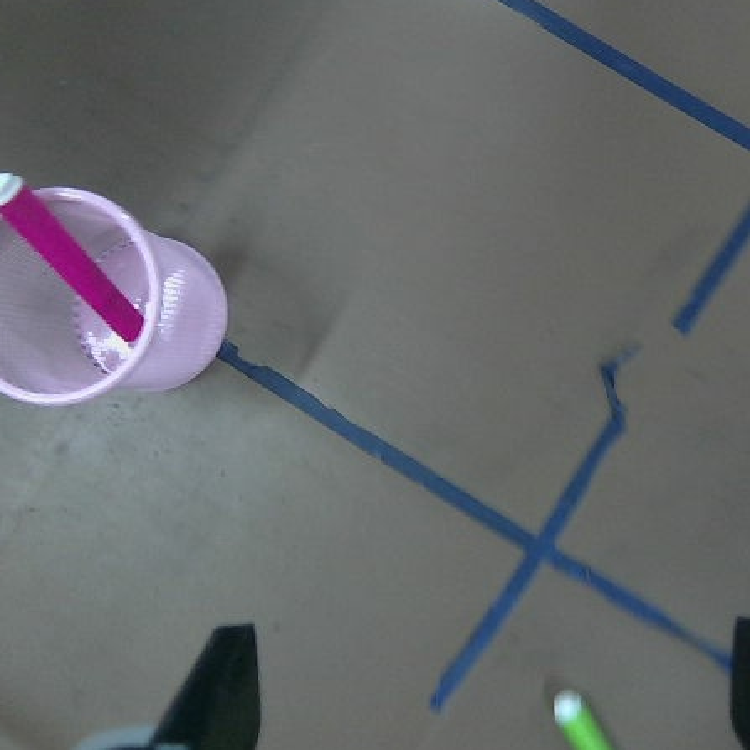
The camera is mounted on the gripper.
Q1. Describe the move, relative to the hand, that would put the fingertips at the pink pen.
A1. left 18.0 cm, then up 11.0 cm, then forward 15.4 cm

